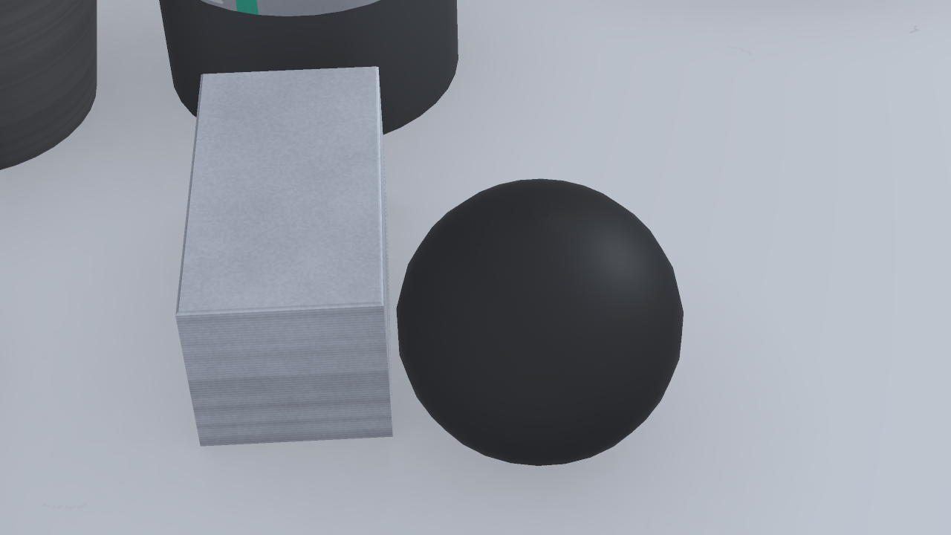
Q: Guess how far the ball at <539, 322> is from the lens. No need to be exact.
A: The ball at <539, 322> is at a depth of 0.31m.
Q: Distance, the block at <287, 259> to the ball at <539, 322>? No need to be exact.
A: The estimated distance from the ball at <539, 322> to the block at <287, 259> is 0.06m.
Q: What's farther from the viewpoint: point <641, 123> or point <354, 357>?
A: Ranking point <641, 123> and point <354, 357> by depth, the farther comes out as point <641, 123>.
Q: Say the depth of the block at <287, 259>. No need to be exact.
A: Seen from the camera, the block at <287, 259> lies at a depth of 0.33m.
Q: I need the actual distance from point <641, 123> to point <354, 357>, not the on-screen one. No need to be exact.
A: The 3D distance between point <641, 123> and point <354, 357> comes to 0.13m.
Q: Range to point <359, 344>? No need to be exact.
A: From the lens, point <359, 344> is about 0.33m away.
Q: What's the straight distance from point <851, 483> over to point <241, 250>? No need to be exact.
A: The distance of point <851, 483> from point <241, 250> is about 0.13m.
